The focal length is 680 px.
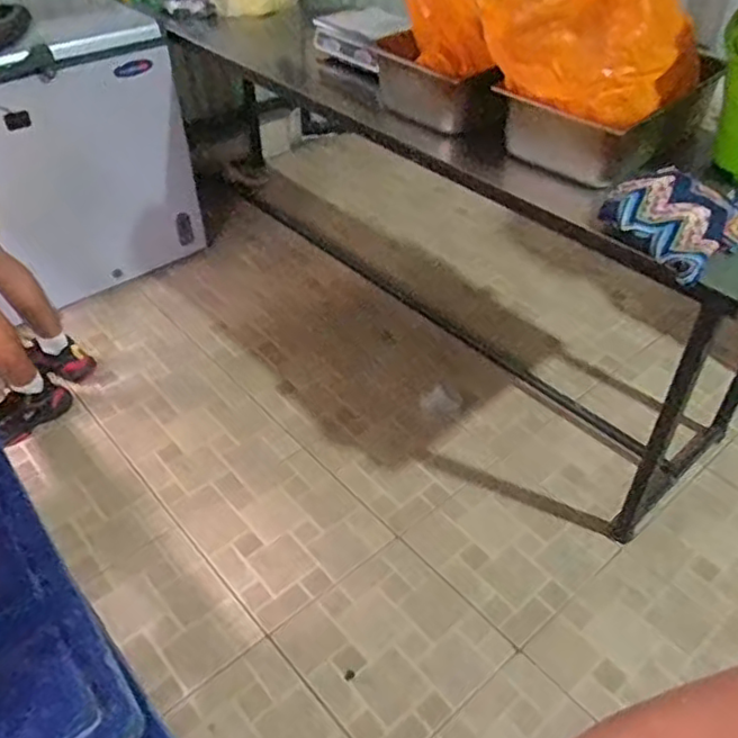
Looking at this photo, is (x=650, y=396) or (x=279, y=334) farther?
(x=279, y=334)

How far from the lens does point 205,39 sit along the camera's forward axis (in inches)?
84.19

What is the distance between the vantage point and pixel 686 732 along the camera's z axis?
1.246 ft

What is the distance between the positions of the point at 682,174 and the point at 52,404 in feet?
5.526

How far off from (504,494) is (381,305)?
0.804m

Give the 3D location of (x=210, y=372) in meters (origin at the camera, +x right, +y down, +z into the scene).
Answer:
(-0.479, 0.013, 2.096)

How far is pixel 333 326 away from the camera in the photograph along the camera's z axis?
223.1 cm

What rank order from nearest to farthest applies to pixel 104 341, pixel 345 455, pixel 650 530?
1. pixel 650 530
2. pixel 345 455
3. pixel 104 341

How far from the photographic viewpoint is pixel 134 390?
2032 mm

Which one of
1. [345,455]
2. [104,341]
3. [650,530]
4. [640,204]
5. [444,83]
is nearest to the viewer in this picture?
[640,204]

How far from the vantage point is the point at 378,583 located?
1.581m

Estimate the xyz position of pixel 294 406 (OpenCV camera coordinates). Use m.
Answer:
(-0.216, 0.110, 1.988)

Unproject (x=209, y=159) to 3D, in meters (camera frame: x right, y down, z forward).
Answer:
(-0.618, -0.815, 2.702)

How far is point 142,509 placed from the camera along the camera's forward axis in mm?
1731

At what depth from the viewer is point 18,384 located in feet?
6.121

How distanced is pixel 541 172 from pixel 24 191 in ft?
4.861

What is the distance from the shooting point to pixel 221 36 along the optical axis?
215.0 centimetres

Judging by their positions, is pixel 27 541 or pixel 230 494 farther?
pixel 230 494

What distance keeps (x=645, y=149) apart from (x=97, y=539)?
1.492 metres

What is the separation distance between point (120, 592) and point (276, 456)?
1.644 feet

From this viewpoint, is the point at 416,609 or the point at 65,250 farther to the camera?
the point at 65,250

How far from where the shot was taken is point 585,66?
1267mm

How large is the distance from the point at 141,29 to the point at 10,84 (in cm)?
38.0
